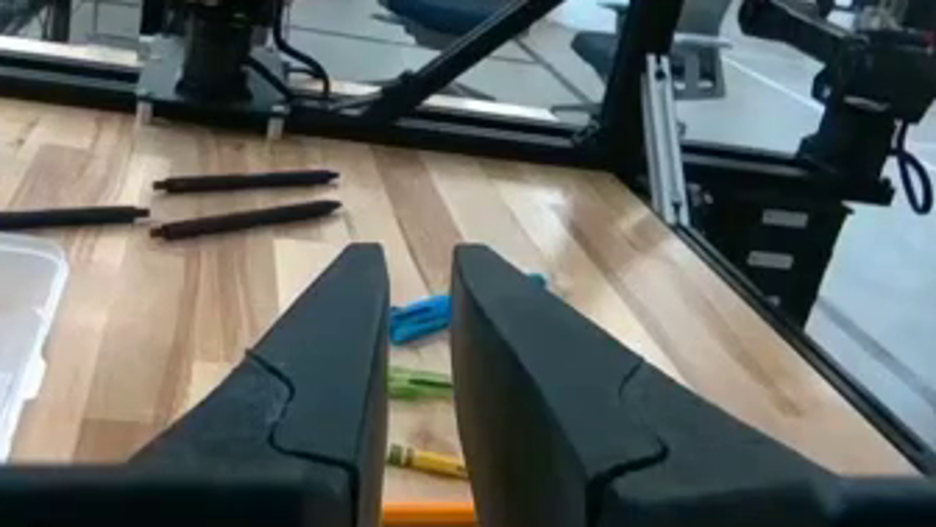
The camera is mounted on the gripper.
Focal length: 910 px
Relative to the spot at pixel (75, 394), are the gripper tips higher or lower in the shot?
higher

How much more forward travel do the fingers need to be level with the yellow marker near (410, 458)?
0.220 metres

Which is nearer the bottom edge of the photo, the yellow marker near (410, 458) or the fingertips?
the yellow marker near (410, 458)

